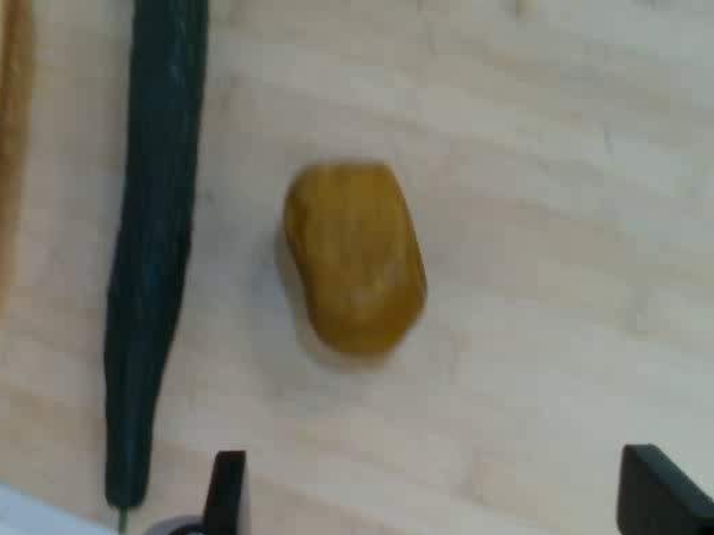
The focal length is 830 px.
What would you say the width of the potato is?
0.053 meters
Q: distance between the potato @ (355, 255) and the cucumber @ (153, 234)?
0.095 meters
Tell me how far into the scene the potato sits, measured from the camera.
0.355 meters
Guess how far the cucumber is from the lens.
0.383 meters
Give me a length estimate for the potato.
0.090 meters
